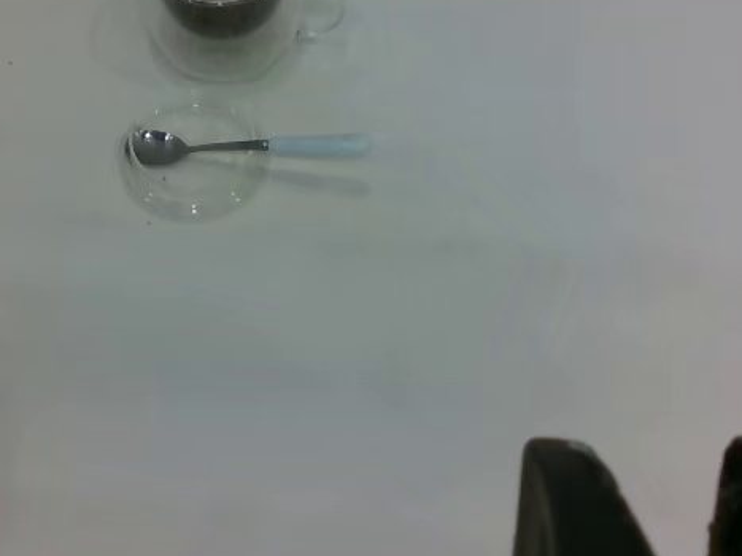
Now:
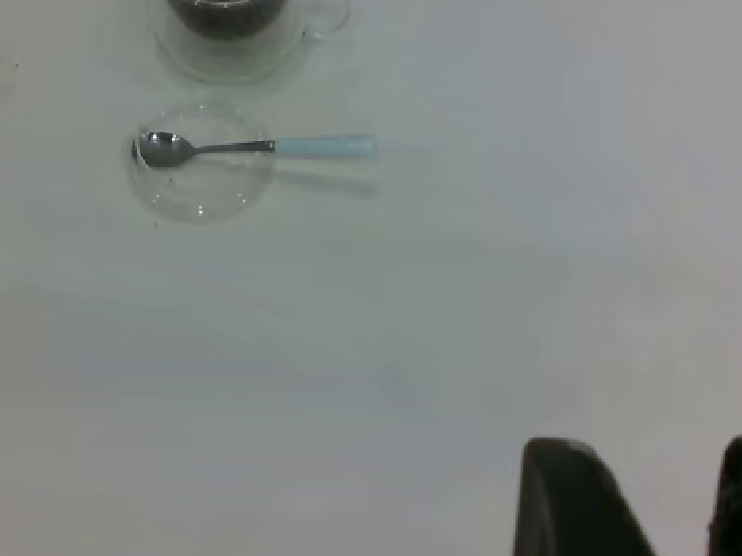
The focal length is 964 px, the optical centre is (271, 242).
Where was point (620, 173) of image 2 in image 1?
[613, 173]
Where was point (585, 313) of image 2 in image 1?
[578, 313]
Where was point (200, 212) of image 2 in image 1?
[194, 210]
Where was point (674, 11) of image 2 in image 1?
[668, 12]
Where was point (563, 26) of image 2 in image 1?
[557, 25]
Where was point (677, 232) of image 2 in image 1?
[670, 232]
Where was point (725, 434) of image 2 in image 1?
[717, 434]
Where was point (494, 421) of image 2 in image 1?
[488, 421]
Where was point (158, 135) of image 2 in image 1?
[151, 134]
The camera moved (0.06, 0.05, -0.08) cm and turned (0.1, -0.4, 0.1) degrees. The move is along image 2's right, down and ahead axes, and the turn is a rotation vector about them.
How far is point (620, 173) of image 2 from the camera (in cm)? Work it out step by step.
In image 1: (613, 173)
Lens distortion: small
With the camera's turn undone = (613, 173) rotated by (-0.1, 0.4, -0.1) degrees = (620, 174)
Parallax in y = 174 - 173 = 1 px, too small to triangulate
Estimated depth ~ 57.0 cm
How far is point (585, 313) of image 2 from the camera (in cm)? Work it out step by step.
In image 1: (578, 313)
Lens distortion: small
With the camera's turn undone = (578, 313) rotated by (-0.1, 0.4, -0.1) degrees = (586, 314)
Parallax in x = 586 - 585 = 1 px, too small to triangulate
Estimated depth ~ 52.2 cm
